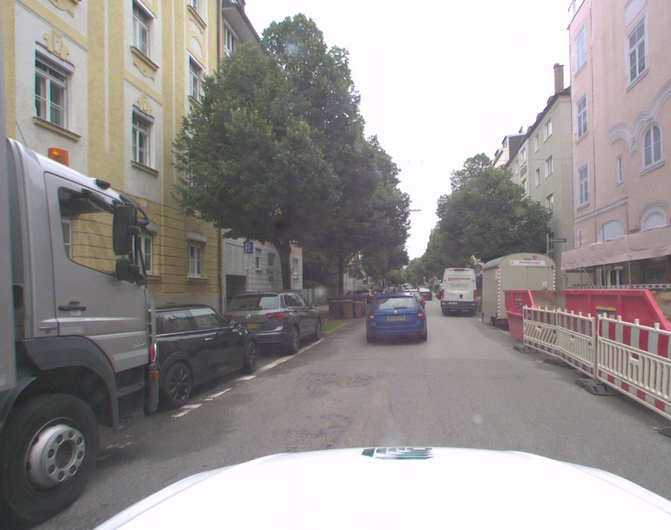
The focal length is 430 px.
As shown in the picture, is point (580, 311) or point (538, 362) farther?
point (538, 362)

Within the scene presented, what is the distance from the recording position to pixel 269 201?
1361 cm

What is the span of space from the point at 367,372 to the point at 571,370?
3.80 metres

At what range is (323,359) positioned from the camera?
9.69m

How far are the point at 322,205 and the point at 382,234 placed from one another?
31.1ft

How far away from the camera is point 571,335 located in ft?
24.3

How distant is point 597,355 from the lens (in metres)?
6.00

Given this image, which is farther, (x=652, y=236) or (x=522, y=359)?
(x=652, y=236)

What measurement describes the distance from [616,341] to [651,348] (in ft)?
2.65

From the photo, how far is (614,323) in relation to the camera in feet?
18.4

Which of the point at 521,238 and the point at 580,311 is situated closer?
the point at 580,311

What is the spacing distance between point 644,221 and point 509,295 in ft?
21.5

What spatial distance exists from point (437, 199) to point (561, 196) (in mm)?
8632

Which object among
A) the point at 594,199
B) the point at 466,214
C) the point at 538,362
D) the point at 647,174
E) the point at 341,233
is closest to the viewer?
the point at 538,362

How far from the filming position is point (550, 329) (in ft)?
28.3

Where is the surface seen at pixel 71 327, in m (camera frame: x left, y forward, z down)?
(1.99, 3.56, 0.48)

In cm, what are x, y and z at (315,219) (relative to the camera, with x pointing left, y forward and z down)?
(75, 1875, -191)

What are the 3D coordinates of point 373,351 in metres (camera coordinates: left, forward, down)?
(-0.96, 10.50, 2.12)

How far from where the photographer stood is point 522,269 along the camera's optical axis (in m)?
15.4

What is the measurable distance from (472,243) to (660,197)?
551 inches

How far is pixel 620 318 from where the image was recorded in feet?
18.6

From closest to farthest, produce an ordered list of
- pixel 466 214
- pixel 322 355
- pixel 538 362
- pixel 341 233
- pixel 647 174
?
pixel 538 362 < pixel 322 355 < pixel 647 174 < pixel 341 233 < pixel 466 214

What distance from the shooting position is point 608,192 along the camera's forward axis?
1768cm
